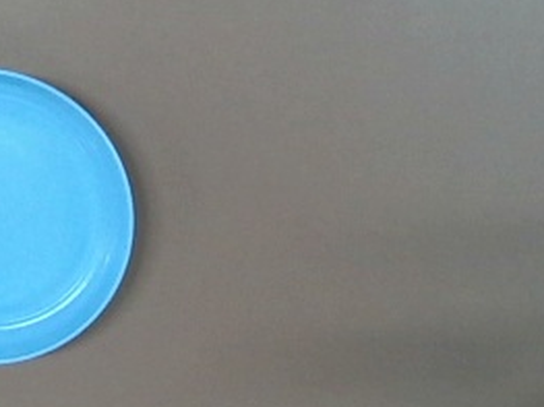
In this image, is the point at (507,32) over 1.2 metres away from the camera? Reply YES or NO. NO.
